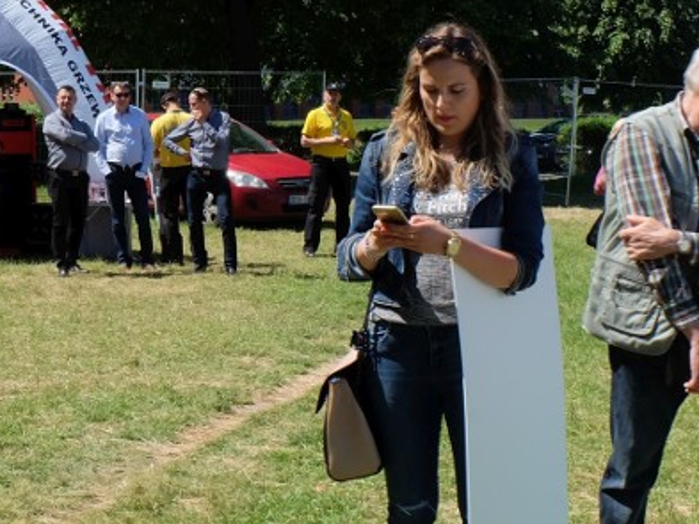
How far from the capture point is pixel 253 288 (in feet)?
46.5

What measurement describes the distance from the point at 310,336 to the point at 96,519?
5107 millimetres

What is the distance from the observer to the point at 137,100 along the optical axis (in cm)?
2366

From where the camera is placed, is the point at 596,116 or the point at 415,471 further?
the point at 596,116

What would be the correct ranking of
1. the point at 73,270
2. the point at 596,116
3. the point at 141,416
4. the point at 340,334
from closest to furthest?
1. the point at 141,416
2. the point at 340,334
3. the point at 73,270
4. the point at 596,116

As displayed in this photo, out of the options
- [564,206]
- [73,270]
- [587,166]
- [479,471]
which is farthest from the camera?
[587,166]

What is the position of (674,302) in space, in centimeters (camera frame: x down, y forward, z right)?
(13, 475, 100)

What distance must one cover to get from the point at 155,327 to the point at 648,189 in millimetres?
7483

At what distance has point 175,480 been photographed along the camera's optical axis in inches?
291

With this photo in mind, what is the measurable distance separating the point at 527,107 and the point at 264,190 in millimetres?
9920

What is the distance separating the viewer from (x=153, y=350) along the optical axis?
1087 cm

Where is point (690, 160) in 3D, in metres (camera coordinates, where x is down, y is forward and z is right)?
(-0.32, 4.86, 1.07)

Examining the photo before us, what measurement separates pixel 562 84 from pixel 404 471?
2373 cm

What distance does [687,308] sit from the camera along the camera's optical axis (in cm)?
475

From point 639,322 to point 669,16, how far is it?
4383cm

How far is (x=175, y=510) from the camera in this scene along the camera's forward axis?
6.87 metres

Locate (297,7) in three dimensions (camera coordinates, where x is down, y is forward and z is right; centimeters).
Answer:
(-475, 2879, -97)

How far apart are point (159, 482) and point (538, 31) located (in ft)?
90.4

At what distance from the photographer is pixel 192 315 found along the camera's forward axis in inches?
493

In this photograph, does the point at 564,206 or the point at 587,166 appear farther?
the point at 587,166

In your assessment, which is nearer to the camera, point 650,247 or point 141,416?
point 650,247

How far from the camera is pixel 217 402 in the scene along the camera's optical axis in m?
9.18

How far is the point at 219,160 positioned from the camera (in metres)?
15.3
